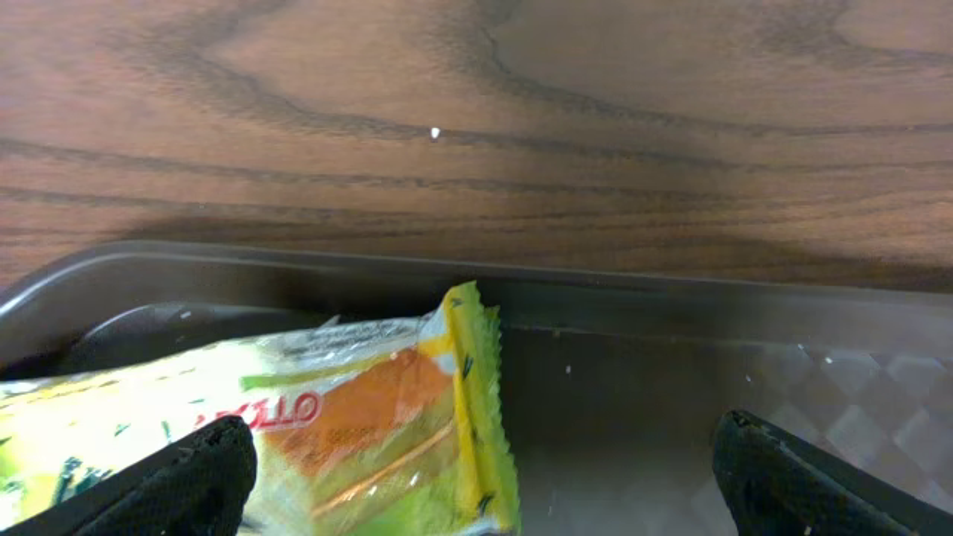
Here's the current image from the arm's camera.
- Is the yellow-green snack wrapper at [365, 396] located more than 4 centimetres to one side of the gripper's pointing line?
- nope
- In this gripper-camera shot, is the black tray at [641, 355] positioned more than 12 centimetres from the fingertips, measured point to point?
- nope
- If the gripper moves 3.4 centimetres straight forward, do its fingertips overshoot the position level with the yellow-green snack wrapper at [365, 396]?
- yep
